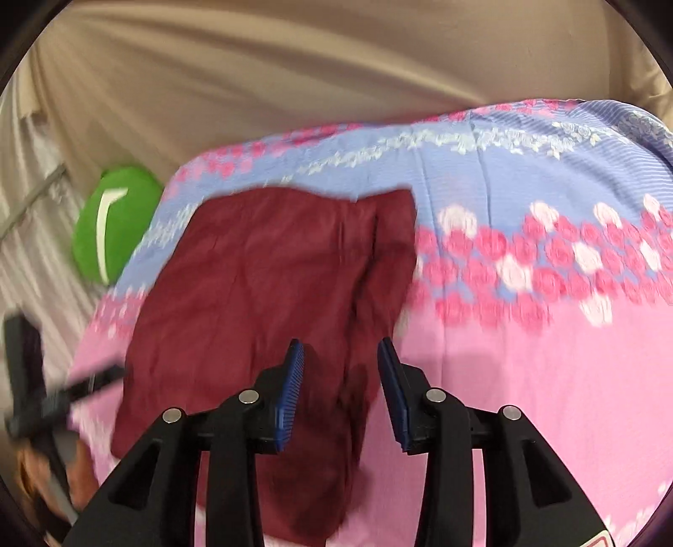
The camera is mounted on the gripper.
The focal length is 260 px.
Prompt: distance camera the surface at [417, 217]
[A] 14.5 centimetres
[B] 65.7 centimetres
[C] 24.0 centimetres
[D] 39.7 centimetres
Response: C

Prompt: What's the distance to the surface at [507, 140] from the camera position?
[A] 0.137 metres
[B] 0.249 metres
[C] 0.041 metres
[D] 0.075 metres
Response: B

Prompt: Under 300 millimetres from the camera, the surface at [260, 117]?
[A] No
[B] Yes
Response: A

